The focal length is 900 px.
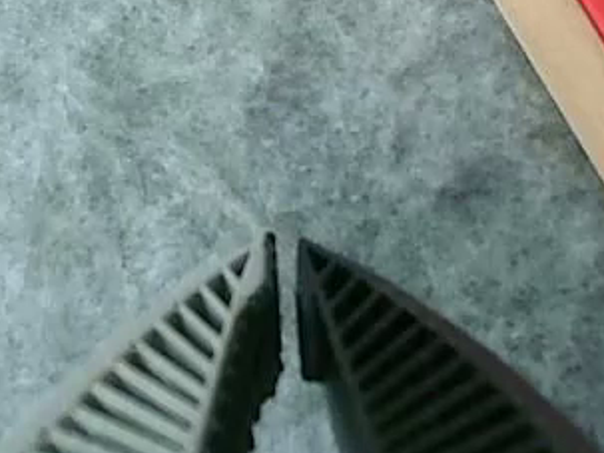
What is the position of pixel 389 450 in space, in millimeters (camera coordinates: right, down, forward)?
(9, 22, 91)

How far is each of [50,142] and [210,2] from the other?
0.04m

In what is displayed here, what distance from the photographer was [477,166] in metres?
0.15

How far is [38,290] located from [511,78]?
0.296 ft

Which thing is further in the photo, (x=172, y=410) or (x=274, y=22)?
(x=274, y=22)

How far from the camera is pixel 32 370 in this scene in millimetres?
161

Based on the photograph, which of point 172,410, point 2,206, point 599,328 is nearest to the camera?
point 172,410

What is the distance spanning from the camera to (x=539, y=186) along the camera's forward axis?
149 mm

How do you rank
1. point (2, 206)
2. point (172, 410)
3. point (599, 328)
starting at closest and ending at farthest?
point (172, 410) < point (599, 328) < point (2, 206)

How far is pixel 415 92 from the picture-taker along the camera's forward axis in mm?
155

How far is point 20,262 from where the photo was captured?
16.4 centimetres

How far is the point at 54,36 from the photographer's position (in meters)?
0.17

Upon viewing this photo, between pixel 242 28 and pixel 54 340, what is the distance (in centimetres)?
6.3

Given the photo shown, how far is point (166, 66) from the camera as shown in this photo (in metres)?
0.16

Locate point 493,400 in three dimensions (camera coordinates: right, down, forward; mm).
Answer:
(20, 18, 95)

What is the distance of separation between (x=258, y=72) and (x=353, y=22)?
0.76 inches

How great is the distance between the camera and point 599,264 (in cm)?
14.6

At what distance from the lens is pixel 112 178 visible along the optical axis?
0.535 ft

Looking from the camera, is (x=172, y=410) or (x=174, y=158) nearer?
(x=172, y=410)

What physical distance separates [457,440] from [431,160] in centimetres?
7.0

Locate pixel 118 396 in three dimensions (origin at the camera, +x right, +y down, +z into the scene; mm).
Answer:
(-19, 17, 96)

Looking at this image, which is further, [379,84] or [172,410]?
[379,84]

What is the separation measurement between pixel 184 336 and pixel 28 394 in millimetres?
61
